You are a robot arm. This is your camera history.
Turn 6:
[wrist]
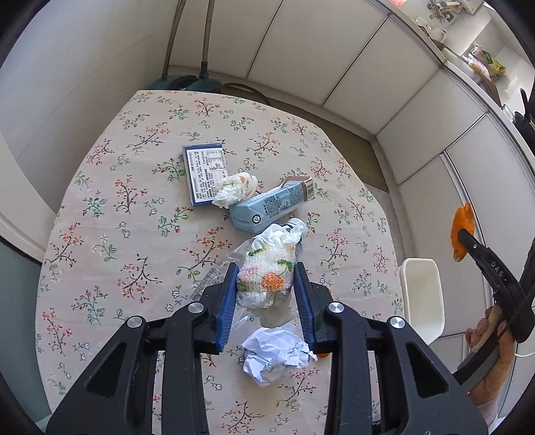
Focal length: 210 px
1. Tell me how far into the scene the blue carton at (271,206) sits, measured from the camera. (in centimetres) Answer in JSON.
{"estimate_cm": 25.1}
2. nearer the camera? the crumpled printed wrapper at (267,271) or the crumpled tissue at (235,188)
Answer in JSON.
{"estimate": "crumpled printed wrapper"}
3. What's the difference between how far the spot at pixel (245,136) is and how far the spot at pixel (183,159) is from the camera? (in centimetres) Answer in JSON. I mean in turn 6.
{"estimate_cm": 6.3}
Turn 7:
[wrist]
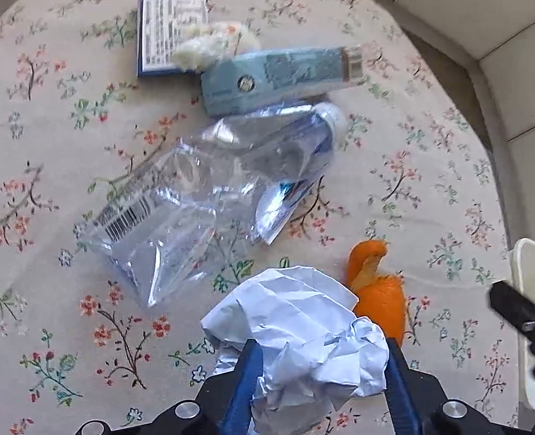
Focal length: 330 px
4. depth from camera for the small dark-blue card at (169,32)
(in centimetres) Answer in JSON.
{"estimate_cm": 22.0}
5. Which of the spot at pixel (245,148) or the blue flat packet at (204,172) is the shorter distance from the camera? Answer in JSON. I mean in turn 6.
{"estimate": "blue flat packet at (204,172)"}
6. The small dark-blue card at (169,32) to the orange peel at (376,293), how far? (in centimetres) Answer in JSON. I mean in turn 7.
{"estimate_cm": 24.8}
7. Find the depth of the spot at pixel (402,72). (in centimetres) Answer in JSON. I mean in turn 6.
{"estimate_cm": 65.5}
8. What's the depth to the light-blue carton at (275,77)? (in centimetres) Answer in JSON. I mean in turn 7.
{"estimate_cm": 20.0}
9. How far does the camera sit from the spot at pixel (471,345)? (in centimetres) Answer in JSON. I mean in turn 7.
{"estimate_cm": 24.5}
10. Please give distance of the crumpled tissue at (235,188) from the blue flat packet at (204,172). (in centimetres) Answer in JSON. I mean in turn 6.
{"estimate_cm": 6.2}
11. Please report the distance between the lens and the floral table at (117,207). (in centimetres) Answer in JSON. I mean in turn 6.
{"estimate_cm": 22.2}
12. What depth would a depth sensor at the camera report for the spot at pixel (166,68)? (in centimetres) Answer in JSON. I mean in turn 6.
{"estimate_cm": 56.4}
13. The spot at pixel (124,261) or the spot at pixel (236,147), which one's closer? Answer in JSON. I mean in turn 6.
{"estimate": "spot at pixel (124,261)"}
